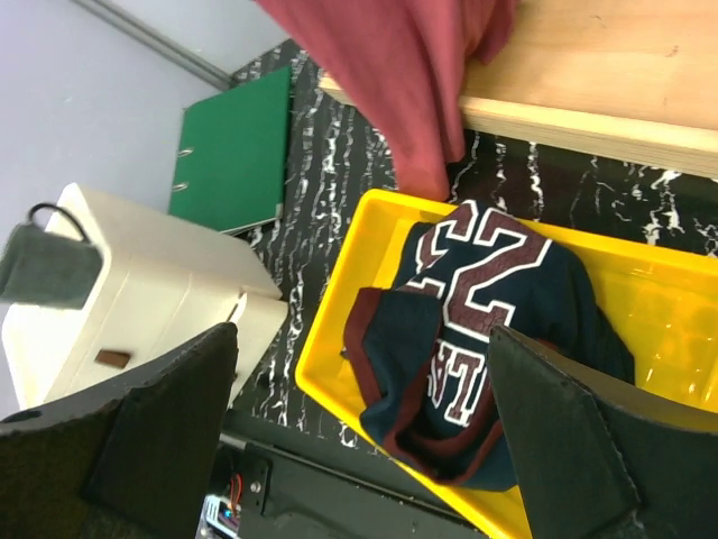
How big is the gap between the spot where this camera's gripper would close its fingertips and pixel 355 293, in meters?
0.387

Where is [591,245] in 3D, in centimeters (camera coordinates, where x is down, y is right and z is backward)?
(-2.2, 17.4, -33.3)

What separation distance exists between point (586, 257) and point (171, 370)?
35.0 centimetres

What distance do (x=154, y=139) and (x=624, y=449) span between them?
99.8 centimetres

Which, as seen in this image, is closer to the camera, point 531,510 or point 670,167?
point 531,510

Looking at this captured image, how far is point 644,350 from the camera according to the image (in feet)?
1.135

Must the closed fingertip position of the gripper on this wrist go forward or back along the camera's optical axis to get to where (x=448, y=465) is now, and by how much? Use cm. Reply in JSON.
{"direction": "forward", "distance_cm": 17.7}

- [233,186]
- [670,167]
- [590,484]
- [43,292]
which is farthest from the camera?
[233,186]

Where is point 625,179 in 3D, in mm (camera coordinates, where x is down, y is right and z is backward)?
(-85, 233, -388)

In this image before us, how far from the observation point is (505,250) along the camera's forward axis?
13.69 inches

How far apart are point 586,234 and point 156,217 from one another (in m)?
0.569

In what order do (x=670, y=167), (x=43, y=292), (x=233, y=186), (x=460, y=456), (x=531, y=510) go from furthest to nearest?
(x=233, y=186), (x=43, y=292), (x=670, y=167), (x=460, y=456), (x=531, y=510)

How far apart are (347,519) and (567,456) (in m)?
0.477

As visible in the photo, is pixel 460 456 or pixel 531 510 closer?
pixel 531 510

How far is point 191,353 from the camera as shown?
112 mm

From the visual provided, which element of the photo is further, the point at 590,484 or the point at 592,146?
the point at 592,146

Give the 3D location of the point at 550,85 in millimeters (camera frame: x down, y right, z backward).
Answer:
(-195, 194, -451)

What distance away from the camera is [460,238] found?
37.5 centimetres

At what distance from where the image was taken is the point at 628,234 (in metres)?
0.375

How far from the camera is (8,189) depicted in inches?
28.34

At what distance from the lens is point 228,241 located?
2.386 ft

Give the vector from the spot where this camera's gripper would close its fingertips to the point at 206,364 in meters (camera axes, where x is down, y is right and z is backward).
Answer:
(0.006, -0.042, 0.028)

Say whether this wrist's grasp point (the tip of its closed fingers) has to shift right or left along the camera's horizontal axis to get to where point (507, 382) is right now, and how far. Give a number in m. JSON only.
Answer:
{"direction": "right", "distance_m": 0.043}

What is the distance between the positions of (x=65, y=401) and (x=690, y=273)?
0.350m

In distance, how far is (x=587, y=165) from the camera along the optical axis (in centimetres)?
41.3

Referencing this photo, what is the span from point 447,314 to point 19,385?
1.931ft

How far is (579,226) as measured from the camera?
40.5 cm
